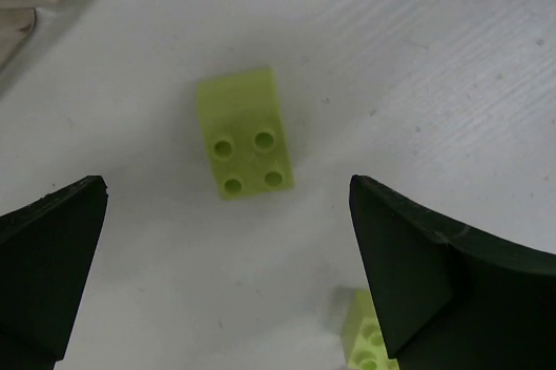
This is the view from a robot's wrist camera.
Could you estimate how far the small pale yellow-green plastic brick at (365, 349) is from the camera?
18.9 cm
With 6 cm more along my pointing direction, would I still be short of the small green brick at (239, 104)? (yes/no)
no
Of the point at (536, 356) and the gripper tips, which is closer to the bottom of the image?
the point at (536, 356)
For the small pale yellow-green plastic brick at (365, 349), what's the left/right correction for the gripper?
6.3 cm right
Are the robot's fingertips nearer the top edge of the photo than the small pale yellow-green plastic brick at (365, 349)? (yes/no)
yes
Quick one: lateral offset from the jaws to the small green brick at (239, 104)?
0.5 cm right
